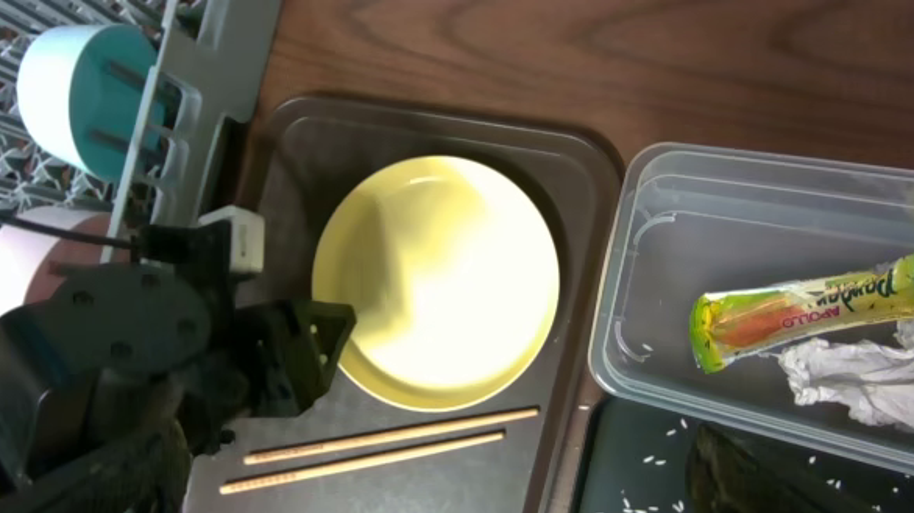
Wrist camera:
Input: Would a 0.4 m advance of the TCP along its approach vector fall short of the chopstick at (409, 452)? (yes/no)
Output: no
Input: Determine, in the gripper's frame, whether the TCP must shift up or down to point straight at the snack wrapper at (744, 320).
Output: down
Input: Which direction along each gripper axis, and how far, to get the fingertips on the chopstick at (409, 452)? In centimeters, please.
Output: 1.7 cm to the left; 20.7 cm down; 22.1 cm forward
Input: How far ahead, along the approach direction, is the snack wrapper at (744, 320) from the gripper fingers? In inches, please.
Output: 7.8 in
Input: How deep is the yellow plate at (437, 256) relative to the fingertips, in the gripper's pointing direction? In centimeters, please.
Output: 28.9 cm
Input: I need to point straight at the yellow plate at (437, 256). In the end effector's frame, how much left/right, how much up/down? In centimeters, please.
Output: 0.3 cm to the right; 7.5 cm down
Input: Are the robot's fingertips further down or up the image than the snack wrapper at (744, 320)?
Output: down
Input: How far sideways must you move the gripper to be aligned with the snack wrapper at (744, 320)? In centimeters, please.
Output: 19.0 cm to the right
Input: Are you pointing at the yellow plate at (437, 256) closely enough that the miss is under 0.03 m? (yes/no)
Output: no
